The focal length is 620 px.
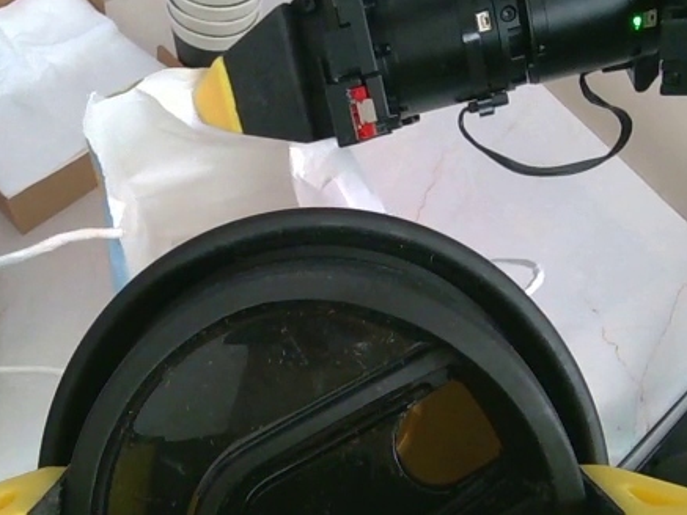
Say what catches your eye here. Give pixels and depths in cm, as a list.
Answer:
- takeout coffee (321, 445): 8.4 cm

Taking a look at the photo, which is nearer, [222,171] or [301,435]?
[301,435]

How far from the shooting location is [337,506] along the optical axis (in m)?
0.086

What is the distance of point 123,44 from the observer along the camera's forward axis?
0.606 metres

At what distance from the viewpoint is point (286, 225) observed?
0.306 ft

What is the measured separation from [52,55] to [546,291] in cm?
53.2

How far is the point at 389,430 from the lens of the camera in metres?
0.086

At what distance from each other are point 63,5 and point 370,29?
0.494 m

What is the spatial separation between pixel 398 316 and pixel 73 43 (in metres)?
0.615

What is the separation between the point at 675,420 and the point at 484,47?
0.484 metres

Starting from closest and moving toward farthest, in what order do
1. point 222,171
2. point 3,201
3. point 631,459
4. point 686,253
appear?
1. point 222,171
2. point 3,201
3. point 631,459
4. point 686,253

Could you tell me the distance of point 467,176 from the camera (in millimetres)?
670

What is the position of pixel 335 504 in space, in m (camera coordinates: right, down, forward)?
(-0.001, 0.035, 0.086)

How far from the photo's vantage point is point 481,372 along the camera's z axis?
0.083 m

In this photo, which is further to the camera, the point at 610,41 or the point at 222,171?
the point at 222,171

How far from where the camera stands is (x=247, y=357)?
3.34 inches

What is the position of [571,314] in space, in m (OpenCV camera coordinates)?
(0.223, 0.057, 0.616)

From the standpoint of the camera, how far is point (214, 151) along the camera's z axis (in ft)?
1.011
